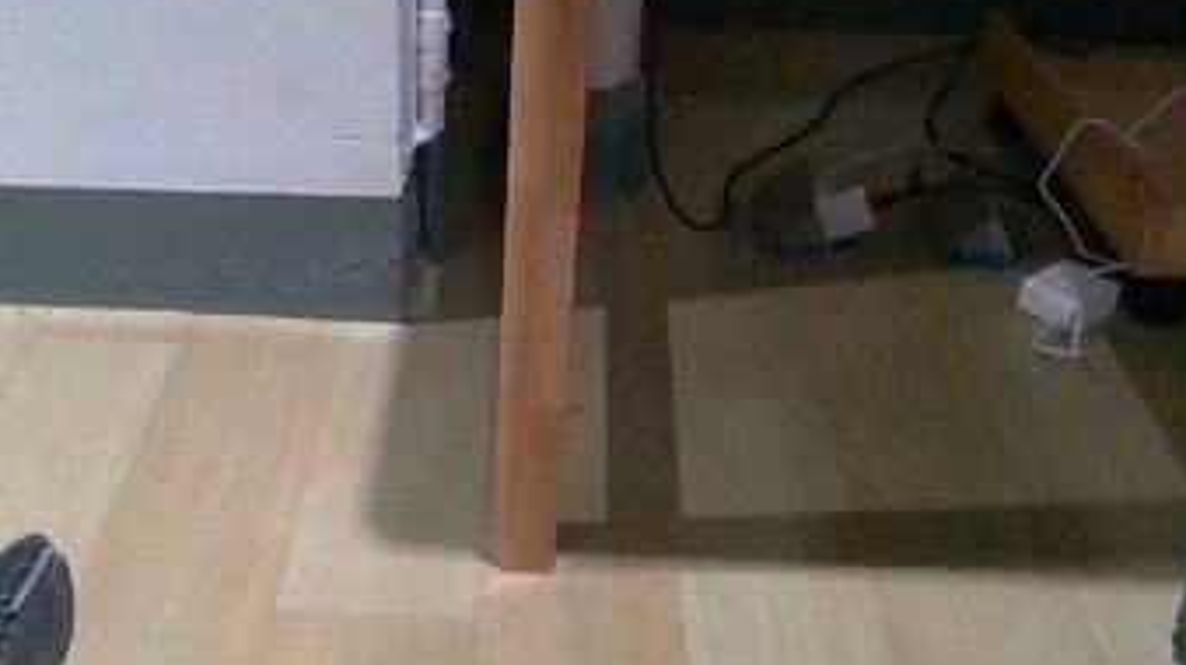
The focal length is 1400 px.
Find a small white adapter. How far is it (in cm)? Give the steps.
Location: (1065, 295)
Edge pixels: (1028, 279), (1110, 317)
Size in pixels = sqrt((1110 - 1028)^2 + (317 - 279)^2) = 90 px
Physical size: about 7.0 cm
Distance = focal length * physical size / size in pixels = 1400 * 7.0 / 90 = 108.9 cm
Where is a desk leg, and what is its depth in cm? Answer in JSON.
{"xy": [526, 313], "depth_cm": 72.0}
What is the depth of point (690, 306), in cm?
113.3
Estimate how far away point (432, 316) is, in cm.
110.6
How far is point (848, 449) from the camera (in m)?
0.982
